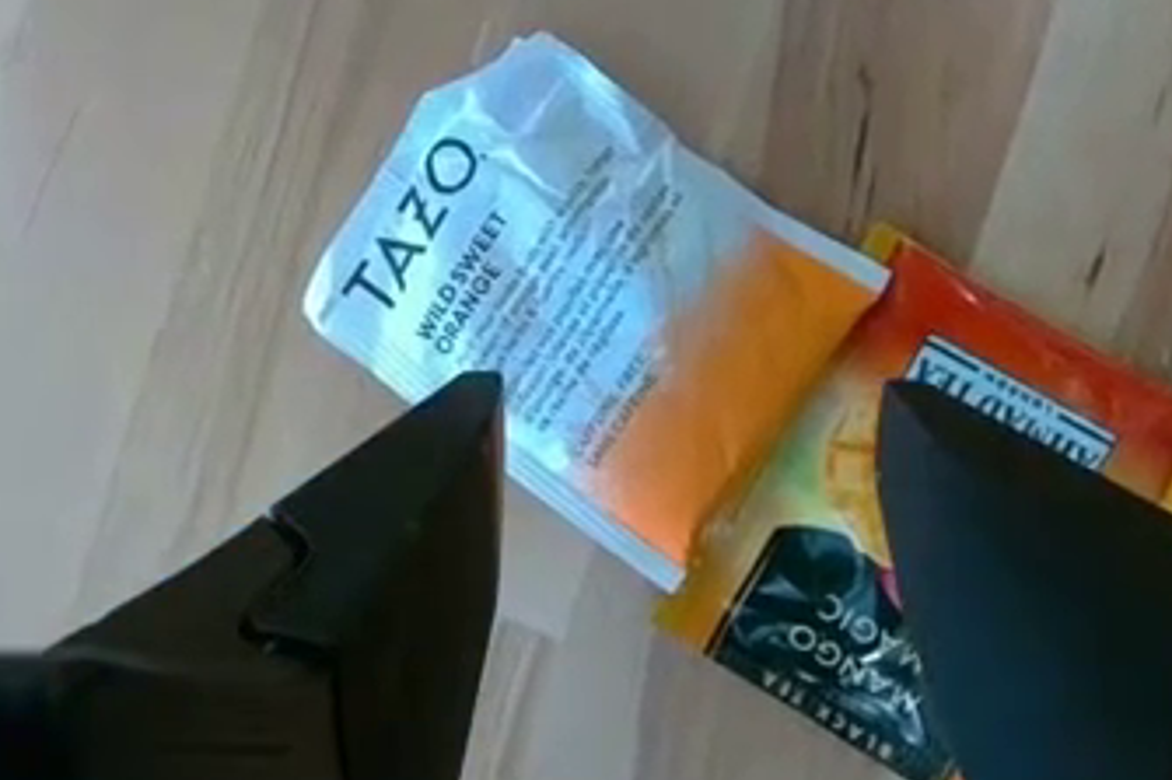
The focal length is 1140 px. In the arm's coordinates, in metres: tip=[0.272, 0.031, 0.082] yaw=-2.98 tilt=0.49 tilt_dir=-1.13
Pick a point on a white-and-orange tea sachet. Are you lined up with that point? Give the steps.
White-and-orange tea sachet: pixel (596, 344)
Spot straight below the gripper: (741, 412)
Gap right in the picture: about -0.024 m
Gap up in the picture: about 0.011 m
Picture right, in the arm's axes = (cos(yaw), sin(yaw)) = (cos(-2.98), sin(-2.98)) = (-0.987, -0.161)
Picture up, in the arm's axes = (-sin(yaw), cos(yaw)) = (0.161, -0.987)
Move = gap right * picture right + gap up * picture up = -0.024 * (-0.987, -0.161) + 0.011 * (0.161, -0.987) = (0.025, -0.007) m
Goal = tip + move = (0.272, 0.031) + (0.025, -0.007) = (0.297, 0.024) m
Length of the move = sqrt(0.025^2 + (-0.007)^2) = 0.026 m
Lined up (within 0.02 m)? 0.026 >= 0.02, so no
